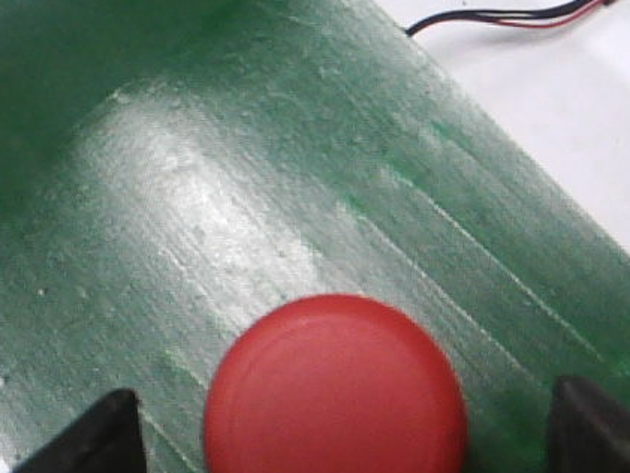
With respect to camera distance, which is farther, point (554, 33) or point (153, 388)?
point (554, 33)

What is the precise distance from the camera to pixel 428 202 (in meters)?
0.188

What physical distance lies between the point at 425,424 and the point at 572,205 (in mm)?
88

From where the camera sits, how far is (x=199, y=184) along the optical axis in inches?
7.68

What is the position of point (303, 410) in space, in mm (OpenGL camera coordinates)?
(-2, -29, -121)

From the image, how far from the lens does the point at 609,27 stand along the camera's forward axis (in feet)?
0.898

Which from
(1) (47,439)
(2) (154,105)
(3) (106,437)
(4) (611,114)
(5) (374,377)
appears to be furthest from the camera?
(4) (611,114)

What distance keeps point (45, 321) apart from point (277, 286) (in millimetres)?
59

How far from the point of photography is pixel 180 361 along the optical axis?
183 millimetres

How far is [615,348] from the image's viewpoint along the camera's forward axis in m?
0.175

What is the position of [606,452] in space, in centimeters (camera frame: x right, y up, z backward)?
(3.7, -2.8, -9.3)

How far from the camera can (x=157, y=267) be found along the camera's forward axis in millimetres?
190

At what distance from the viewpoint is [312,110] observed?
0.659 ft

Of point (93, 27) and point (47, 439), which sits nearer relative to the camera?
point (47, 439)

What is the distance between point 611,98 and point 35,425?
217 mm

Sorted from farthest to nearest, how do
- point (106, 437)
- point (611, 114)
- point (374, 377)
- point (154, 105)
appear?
point (611, 114) → point (154, 105) → point (374, 377) → point (106, 437)

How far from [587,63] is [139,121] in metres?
0.166

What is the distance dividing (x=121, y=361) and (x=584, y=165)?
17.1cm

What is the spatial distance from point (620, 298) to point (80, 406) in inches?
5.27

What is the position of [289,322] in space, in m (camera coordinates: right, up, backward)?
(-0.004, -0.015, -0.127)

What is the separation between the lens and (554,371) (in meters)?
0.175

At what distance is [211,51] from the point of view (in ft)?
0.687

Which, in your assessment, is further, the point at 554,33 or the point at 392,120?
the point at 554,33
